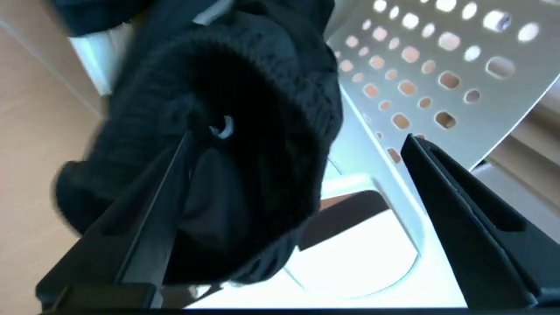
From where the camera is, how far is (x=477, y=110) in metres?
0.282

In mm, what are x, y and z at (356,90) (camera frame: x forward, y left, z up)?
(372, -102, 87)

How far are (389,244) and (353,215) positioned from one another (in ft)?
0.372

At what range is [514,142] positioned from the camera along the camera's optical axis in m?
0.550

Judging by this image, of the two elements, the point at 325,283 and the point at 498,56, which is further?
the point at 325,283

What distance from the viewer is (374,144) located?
0.977ft

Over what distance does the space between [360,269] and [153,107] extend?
661 millimetres

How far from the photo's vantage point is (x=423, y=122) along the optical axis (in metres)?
0.312

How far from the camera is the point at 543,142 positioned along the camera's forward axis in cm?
50.4

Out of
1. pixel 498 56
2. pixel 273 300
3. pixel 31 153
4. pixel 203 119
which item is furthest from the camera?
pixel 273 300

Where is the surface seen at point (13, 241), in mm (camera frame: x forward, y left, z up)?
(492, 464, -149)

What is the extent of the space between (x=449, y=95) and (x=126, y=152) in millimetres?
310

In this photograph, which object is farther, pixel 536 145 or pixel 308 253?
pixel 308 253

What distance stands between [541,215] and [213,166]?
2.393 ft

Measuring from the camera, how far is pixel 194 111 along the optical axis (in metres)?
0.156

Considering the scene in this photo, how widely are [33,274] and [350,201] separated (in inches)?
28.33

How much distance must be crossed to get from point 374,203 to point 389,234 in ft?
0.294

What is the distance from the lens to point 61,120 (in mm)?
426

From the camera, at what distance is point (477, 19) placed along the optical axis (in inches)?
11.27

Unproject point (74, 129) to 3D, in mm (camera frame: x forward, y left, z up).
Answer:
(442, 320, 44)

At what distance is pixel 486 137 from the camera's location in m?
0.272

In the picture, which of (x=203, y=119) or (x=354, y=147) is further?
(x=354, y=147)

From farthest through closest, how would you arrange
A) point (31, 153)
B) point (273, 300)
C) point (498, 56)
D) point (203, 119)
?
point (273, 300) → point (31, 153) → point (498, 56) → point (203, 119)
